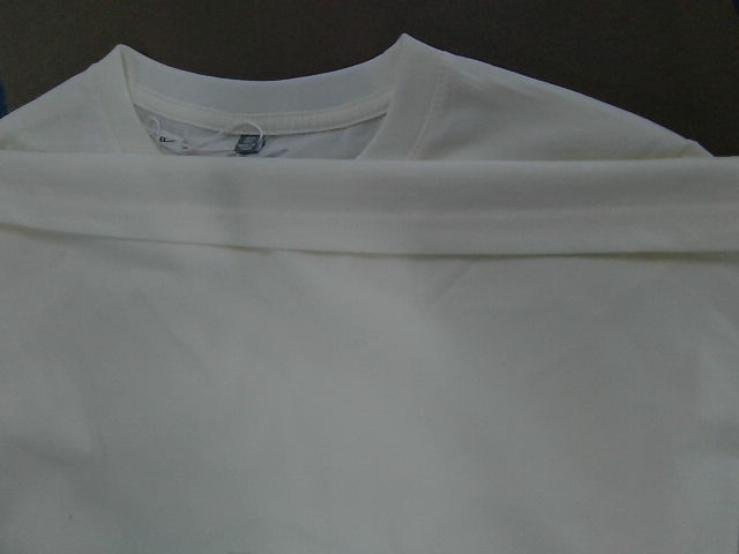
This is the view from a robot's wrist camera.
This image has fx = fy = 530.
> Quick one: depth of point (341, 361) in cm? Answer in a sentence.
The distance from the camera to point (341, 361) is 28.6 cm.
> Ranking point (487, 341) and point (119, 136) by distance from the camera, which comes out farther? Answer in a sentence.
Of point (487, 341) and point (119, 136), the more remote from the camera is point (119, 136).
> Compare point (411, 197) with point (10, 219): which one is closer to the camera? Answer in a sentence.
In the comparison between point (411, 197) and point (10, 219), the closer to the camera is point (411, 197).
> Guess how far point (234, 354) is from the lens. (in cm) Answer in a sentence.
Looking through the camera, point (234, 354) is about 30.0 cm away.
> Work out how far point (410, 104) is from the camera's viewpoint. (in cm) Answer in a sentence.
By my estimate, point (410, 104) is 26.4 cm from the camera.
